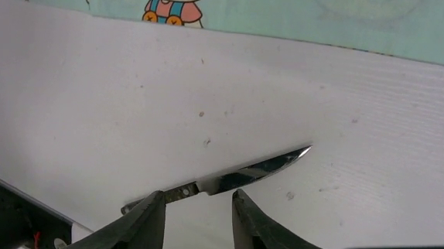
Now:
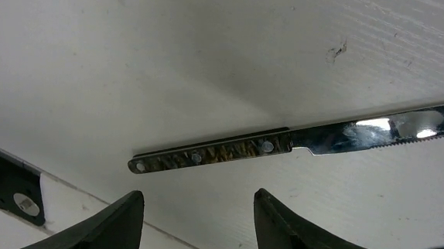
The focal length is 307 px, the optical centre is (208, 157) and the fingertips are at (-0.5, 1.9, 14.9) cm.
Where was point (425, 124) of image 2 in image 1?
[257, 171]
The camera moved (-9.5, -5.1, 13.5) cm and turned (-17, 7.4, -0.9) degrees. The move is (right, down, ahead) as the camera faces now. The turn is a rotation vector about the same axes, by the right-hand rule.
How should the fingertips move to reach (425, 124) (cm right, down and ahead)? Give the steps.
In image 1: (257, 171)
Lens distortion: small
Corrected for the turn = (257, 171) rotated by (17, -7.4, 0.9) degrees = (218, 79)
Disparity in x = 218 - 425 = -207 px
Pixels from centre = 218 - 208 = 10 px
Depth = (focal length * move right - pixels from centre * move ahead) / disparity = (307 * (-9.5) - 10 * 13.5) / (-207) = (-2916.5 - 135) / (-207) = -3051.5 / (-207) = 14.7 cm
Right of the camera = (x - centre x) * depth / focal length = (425 - 208) * 14.7 / 307 = 10.4 cm
Down from the camera = (y - centre y) * depth / focal length = (124 - 157) * 14.7 / 307 = -1.6 cm
From the fingertips = (right, down, depth) - fingertips = (10.4, -1.6, 14.7) - (-0.5, 1.9, 14.9) = (10.9, -3.5, -0.2) cm
Would closing now pinch that exact spot? no
